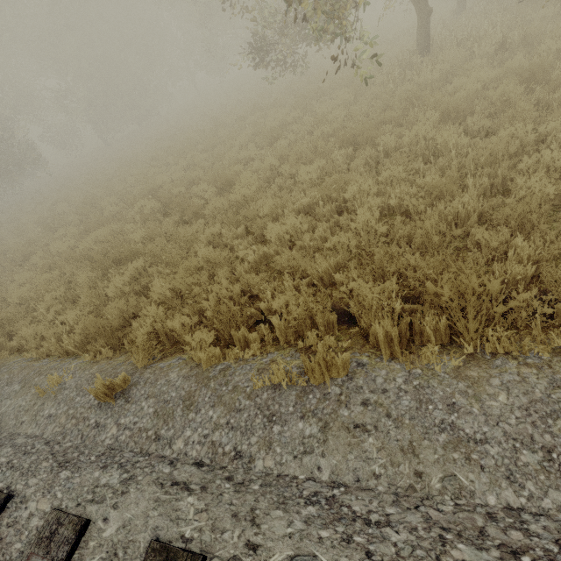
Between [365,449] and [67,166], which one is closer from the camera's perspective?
[365,449]

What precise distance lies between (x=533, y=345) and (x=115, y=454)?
415 centimetres

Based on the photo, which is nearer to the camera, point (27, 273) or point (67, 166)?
point (27, 273)

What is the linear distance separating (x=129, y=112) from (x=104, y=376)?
3366 cm

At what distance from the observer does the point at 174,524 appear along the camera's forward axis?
217 cm

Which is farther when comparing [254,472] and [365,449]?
[254,472]

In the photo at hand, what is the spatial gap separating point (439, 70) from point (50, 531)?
38.6ft

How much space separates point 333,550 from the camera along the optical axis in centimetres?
175

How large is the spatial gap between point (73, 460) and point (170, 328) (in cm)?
198

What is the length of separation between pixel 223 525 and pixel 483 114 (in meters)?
7.81

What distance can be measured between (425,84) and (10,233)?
69.9ft

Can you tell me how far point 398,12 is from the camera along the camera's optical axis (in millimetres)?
20438

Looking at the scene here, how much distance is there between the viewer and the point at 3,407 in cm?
427

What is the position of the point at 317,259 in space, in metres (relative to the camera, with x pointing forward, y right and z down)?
(4.50, 0.60, -0.34)

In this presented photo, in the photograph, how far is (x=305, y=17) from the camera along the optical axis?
6191mm

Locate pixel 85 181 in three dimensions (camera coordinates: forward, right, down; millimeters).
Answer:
(18406, -12798, -6528)

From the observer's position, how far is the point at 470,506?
176 cm

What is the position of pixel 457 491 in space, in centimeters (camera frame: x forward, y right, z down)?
(184, 116, 138)

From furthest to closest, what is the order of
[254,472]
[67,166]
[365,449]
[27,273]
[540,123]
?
[67,166] → [27,273] → [540,123] → [254,472] → [365,449]

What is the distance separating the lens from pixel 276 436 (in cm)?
250

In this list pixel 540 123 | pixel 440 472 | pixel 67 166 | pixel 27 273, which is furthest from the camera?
pixel 67 166

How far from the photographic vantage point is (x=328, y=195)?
5.87 m

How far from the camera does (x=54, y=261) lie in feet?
29.1
